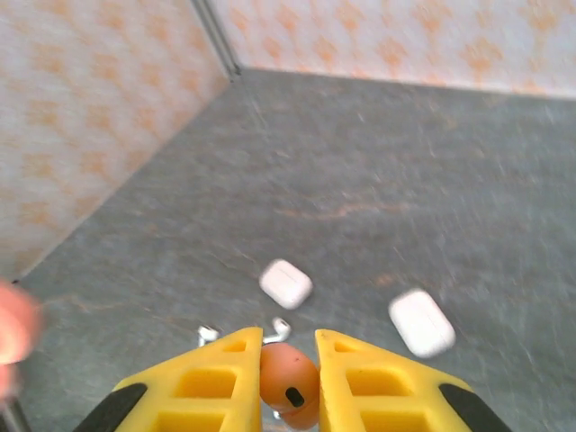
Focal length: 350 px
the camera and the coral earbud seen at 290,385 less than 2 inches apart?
nope
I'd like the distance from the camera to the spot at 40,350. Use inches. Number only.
19.1
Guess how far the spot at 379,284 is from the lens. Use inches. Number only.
15.0
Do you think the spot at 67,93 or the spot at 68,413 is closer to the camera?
spot at 68,413
